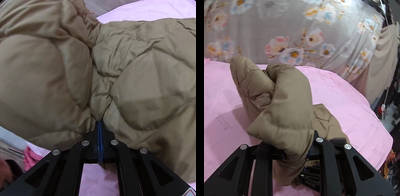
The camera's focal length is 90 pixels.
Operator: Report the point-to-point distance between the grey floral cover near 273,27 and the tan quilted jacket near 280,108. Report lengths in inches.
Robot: Measured point to point, the grey floral cover near 273,27 and the tan quilted jacket near 280,108 are 27.2 inches apart.
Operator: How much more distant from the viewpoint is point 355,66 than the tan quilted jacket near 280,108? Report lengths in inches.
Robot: Relative to the tan quilted jacket near 280,108, point 355,66 is further back by 32.3 inches.
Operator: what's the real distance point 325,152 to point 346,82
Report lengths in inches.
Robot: The vector from point 325,152 to point 346,82 has a length of 40.0 inches.
